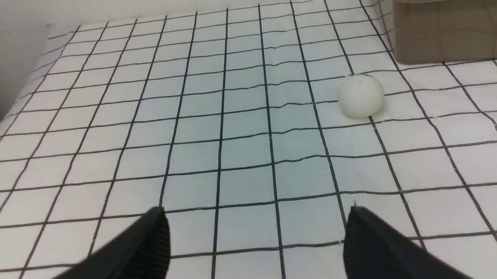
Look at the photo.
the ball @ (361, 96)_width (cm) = 4
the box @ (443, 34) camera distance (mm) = 343
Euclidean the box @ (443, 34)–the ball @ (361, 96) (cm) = 11
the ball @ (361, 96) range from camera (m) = 0.31
